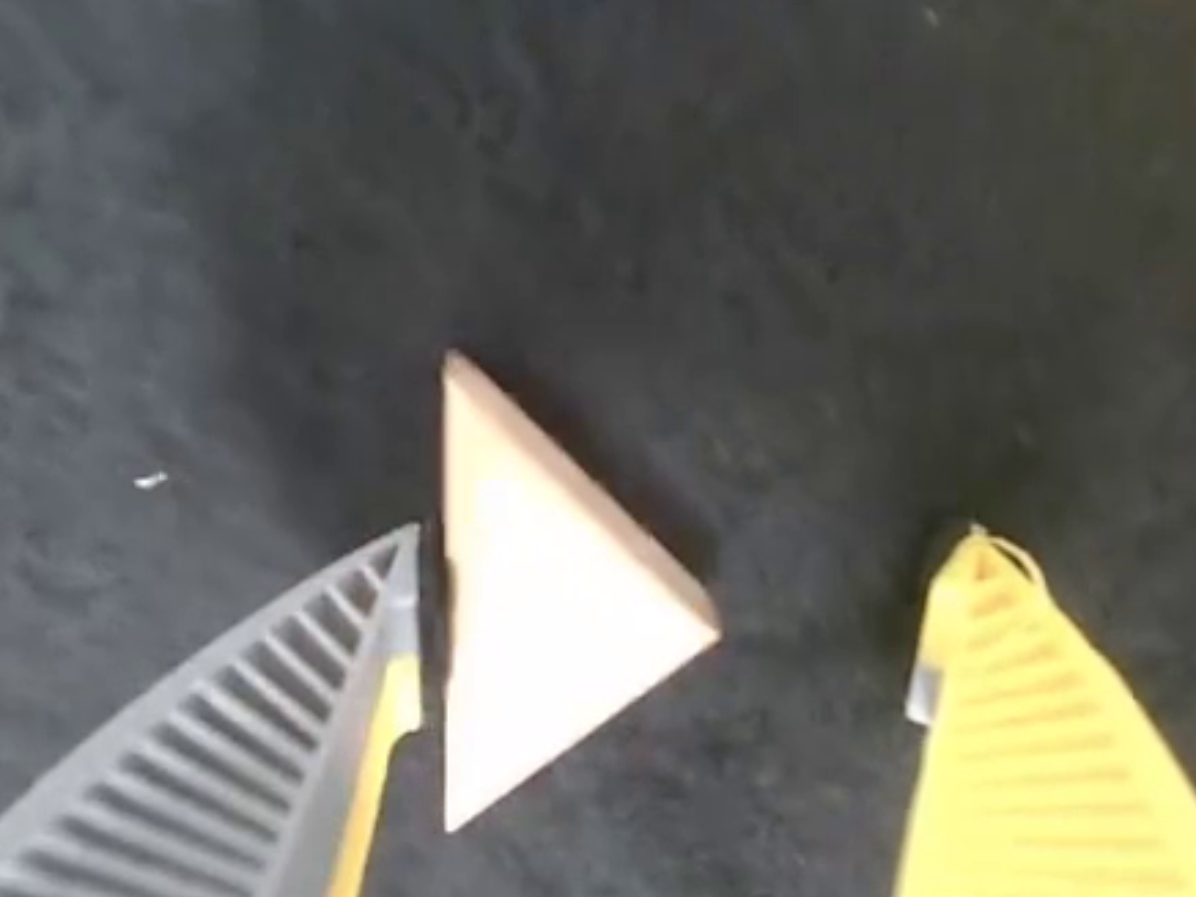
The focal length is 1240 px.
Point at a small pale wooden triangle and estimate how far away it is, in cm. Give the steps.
Location: (563, 602)
Opposite edges: (451, 592), (706, 590)
Size in pixels = √((706 − 451)² + (592 − 590)²) = 255 px
Real size ≈ 2.3 cm
Distance = focal length × real size / size in pixels = 1240 × 2.3 / 255 = 11.2 cm
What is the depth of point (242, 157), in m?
0.104
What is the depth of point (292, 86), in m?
0.102
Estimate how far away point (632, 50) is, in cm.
10.0
